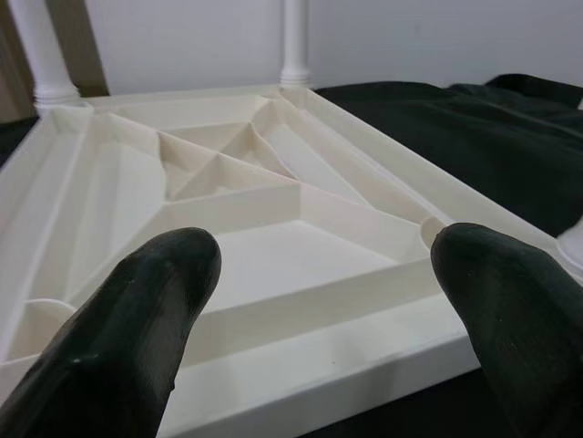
From the lens, the spot at (437, 183) is about 25.0 cm away.
From the lens, the spot at (278, 57) is about 53.2 cm away.
From the lens, the spot at (99, 307) is about 6.2 cm away.
From the lens, the spot at (261, 209) is about 25.4 cm away.
From the lens, the spot at (169, 348) is about 7.3 cm away.
From the lens, the spot at (374, 411) is about 15.1 cm away.
The Euclidean distance from the spot at (278, 57) to the spot at (99, 307) measures 53.0 cm.
